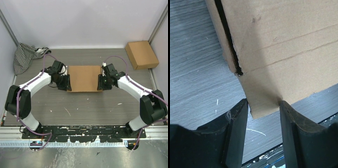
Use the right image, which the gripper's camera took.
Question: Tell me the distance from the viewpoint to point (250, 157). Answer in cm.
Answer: It's roughly 32.6 cm from the lens.

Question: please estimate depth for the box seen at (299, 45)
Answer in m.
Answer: I'd estimate 0.126 m.

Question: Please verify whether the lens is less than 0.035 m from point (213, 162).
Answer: No.

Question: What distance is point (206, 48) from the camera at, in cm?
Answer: Close to 16.7 cm.

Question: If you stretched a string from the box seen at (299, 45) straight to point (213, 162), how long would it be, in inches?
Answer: I'd say 4.5 in.

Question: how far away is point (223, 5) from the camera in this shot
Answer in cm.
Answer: The depth is 9.5 cm.

